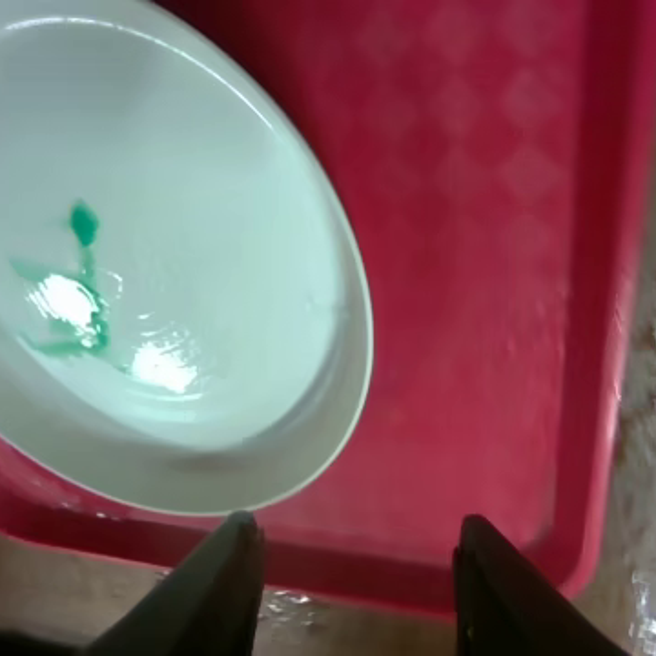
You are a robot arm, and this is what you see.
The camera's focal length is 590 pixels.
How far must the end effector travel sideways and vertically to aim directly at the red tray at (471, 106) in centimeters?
Right by 3.0 cm / up by 5.9 cm.
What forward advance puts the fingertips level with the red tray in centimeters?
Roughly 9.0 cm.
